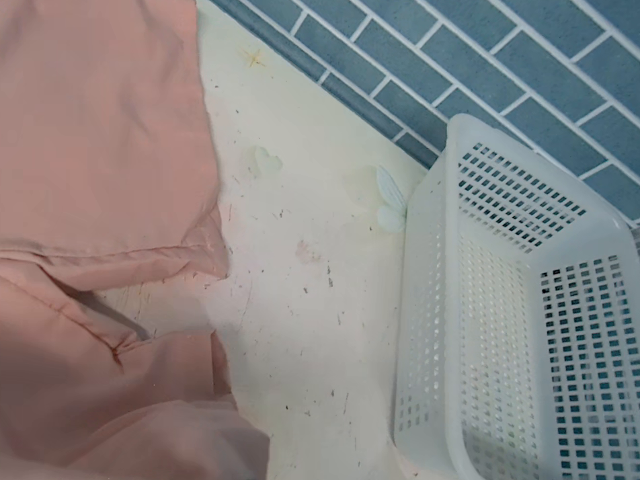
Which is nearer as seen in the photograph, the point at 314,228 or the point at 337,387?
the point at 337,387

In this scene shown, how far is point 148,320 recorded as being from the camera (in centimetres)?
34.2

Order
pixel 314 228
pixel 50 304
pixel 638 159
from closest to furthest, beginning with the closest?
1. pixel 50 304
2. pixel 314 228
3. pixel 638 159

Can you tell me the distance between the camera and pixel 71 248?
325 millimetres

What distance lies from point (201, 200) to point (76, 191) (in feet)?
0.370

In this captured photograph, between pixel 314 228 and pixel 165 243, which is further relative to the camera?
pixel 314 228

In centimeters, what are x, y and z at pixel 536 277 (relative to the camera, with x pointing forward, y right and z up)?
(65.3, 26.5, -4.5)

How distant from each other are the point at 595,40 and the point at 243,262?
409mm

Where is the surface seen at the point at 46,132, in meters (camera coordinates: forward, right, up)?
(0.352, -0.235, 0.086)

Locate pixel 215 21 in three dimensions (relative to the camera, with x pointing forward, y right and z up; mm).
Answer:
(533, -128, 244)

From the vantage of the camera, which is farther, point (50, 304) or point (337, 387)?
point (337, 387)

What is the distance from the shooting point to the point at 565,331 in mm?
604

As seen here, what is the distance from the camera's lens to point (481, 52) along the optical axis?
552 millimetres

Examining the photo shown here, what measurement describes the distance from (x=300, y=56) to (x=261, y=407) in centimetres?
42.3

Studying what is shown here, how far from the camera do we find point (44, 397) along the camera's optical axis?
0.275 m

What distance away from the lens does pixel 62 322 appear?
29.6 cm

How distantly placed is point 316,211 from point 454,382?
214 millimetres

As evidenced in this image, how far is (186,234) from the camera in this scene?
393mm

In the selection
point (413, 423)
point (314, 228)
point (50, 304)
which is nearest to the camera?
point (50, 304)

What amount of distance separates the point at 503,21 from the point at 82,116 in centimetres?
43.6

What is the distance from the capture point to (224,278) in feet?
1.312

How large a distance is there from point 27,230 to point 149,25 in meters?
0.261

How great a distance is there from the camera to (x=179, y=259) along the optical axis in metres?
0.370
